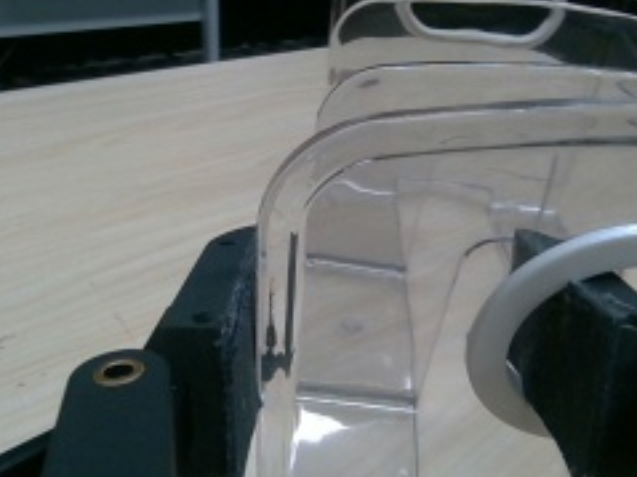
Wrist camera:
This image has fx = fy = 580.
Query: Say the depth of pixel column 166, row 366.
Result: 2.7 inches
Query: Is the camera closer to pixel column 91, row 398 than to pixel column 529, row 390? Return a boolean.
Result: true
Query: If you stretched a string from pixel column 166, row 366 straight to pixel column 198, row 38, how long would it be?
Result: 92.7 inches
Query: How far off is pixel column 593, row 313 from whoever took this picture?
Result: 2.9 inches
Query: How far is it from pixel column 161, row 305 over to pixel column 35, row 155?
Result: 6.3 inches
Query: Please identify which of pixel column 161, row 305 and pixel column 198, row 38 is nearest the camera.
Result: pixel column 161, row 305
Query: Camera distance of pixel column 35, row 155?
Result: 13.6 inches
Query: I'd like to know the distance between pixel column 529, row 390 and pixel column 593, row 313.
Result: 0.9 inches
